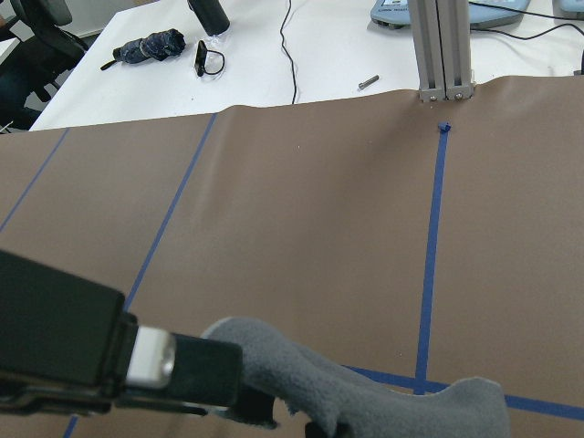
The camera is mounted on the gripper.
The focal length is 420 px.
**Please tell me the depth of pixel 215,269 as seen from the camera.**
56.7 cm

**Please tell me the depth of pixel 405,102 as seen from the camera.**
60.2 cm

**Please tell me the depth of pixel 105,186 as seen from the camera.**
76.6 cm

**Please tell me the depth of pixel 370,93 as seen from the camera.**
79.6 cm

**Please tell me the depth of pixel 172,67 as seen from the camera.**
113.2 cm

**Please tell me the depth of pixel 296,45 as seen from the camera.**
97.6 cm

